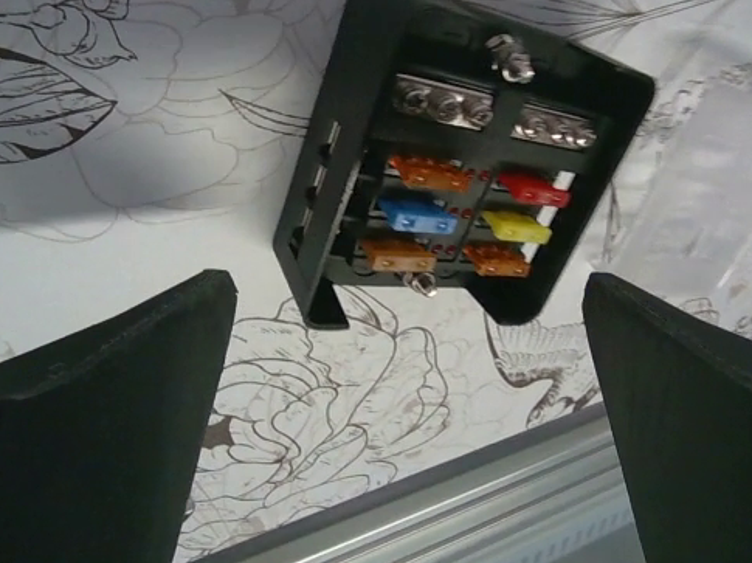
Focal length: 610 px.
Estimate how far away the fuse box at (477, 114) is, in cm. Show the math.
True size: about 7.9 cm
Edge pixels: (419, 291), (509, 19)
Size in the image = sqrt((509 - 419)^2 + (291 - 19)^2) = 287 px
Depth = focal length * true size / size in the image = 610 * 7.9 / 287 = 16.8 cm
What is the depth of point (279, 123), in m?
0.16
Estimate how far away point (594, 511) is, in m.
0.40
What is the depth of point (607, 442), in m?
0.36
